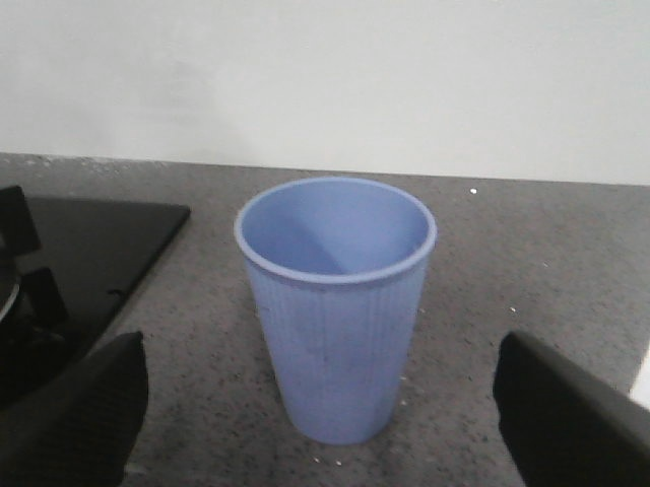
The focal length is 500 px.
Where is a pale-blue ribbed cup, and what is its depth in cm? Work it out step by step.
Pixel: (337, 249)
Edges: (320, 178), (389, 418)
Apparent size = √((389 − 320)² + (418 − 178)²) = 250 px
Physical size ≈ 12.0 cm
Depth = focal length × physical size ÷ apparent size = 500 × 12.0 ÷ 250 = 24.0 cm
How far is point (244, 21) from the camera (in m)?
0.441
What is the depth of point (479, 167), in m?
0.487
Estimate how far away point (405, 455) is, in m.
0.233
